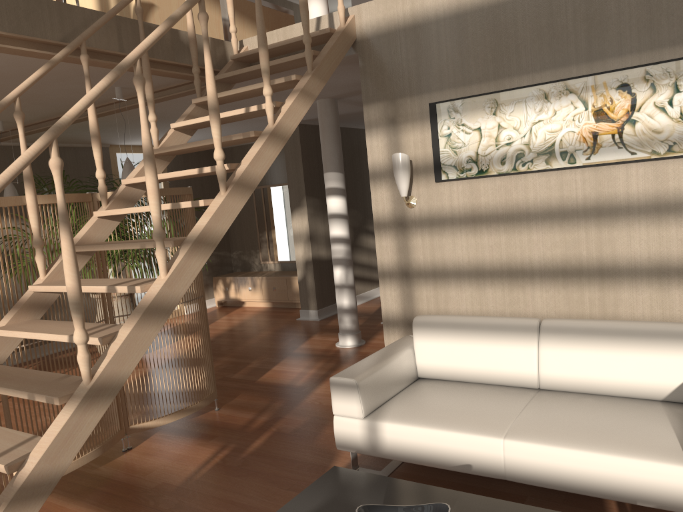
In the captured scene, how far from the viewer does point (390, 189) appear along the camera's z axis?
391 centimetres

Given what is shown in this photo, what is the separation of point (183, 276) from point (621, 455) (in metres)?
1.93

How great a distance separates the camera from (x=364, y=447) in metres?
2.94

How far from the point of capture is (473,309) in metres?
3.71

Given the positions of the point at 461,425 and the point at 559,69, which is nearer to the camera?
the point at 461,425

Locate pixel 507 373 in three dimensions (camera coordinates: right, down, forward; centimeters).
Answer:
(87, 62, 312)

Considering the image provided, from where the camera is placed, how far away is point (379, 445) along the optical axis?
288 cm

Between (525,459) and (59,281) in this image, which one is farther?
(59,281)

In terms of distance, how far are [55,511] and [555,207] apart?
124 inches

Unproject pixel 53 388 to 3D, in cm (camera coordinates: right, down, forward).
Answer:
(-112, 52, 231)

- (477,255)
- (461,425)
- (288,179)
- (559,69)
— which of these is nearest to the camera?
(461,425)

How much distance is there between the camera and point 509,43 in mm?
3371

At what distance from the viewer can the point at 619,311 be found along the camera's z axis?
3252 mm

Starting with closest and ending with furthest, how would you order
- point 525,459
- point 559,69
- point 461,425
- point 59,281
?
point 525,459 < point 461,425 < point 59,281 < point 559,69

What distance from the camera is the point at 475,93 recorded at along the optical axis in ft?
11.5

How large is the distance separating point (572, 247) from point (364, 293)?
493cm

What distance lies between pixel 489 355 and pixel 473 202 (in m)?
0.97

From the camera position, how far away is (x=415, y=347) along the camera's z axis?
342cm

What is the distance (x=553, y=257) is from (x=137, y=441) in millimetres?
2897

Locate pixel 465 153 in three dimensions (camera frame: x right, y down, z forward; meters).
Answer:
(0.75, -0.62, 3.58)

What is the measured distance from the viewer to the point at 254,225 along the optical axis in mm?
8977

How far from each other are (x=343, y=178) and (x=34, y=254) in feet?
10.3

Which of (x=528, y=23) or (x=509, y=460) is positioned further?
(x=528, y=23)
